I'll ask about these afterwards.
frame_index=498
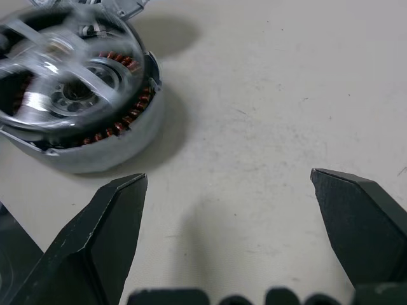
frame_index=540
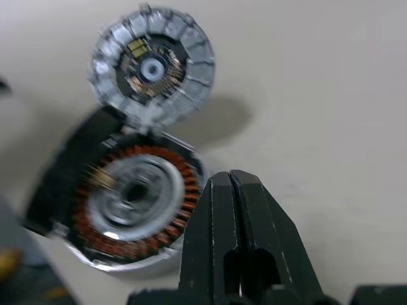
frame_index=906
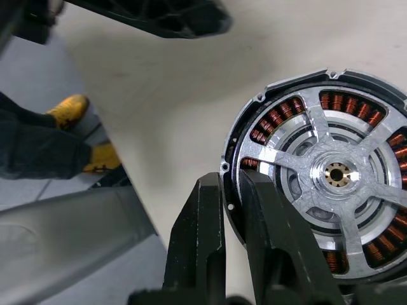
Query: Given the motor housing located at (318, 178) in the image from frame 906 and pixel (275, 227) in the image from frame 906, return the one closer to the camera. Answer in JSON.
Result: {"result": "pixel (275, 227) in the image from frame 906"}
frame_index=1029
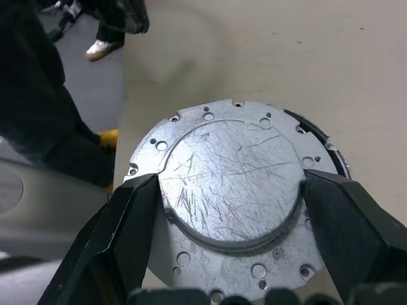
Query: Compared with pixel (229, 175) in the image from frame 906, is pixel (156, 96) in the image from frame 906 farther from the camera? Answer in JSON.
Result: {"result": true}
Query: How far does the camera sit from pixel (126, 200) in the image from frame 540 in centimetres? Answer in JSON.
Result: {"result_cm": 15.5}
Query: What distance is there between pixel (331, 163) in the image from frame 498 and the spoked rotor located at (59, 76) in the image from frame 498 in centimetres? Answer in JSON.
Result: {"result_cm": 16.2}
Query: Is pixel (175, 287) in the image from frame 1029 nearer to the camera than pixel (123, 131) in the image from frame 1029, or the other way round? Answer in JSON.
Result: {"result": "pixel (175, 287) in the image from frame 1029"}
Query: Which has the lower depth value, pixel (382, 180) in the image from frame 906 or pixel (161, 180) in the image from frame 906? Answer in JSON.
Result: {"result": "pixel (382, 180) in the image from frame 906"}
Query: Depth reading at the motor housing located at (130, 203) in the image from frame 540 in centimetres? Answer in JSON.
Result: {"result_cm": 15.4}
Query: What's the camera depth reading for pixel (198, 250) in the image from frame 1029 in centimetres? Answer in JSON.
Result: {"result_cm": 8.7}
